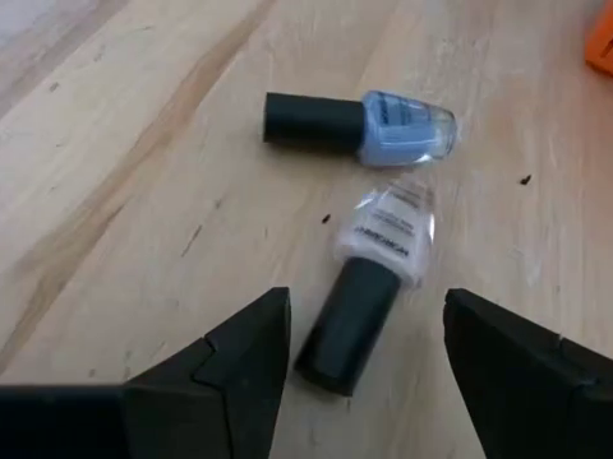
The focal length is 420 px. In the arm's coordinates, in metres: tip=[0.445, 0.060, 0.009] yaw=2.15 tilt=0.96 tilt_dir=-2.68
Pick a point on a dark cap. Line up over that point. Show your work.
Dark cap: pixel (341, 334)
Going straight down, the gripper lands at: (365, 302)
Gap right in the picture ~ -0.007 m
Gap up in the picture ~ -0.011 m
Picture right, in the arm's axes = (cos(yaw), sin(yaw)) = (cos(2.15), sin(2.15)) = (-0.547, 0.837)
Picture up, in the arm's axes = (-sin(yaw), cos(yaw)) = (-0.837, -0.547)
Move = gap right * picture right + gap up * picture up = -0.007 * (-0.547, 0.837) + (-0.011) * (-0.837, -0.547) = (0.013, 0.000) m
New position = tip + move = (0.445, 0.060) + (0.013, 0.000) = (0.458, 0.060) m
Length of the move = sqrt(0.013**2 + 0.000**2) = 0.013 m
Lined up before moving (within 0.02 m)? 0.013 < 0.02, so yes
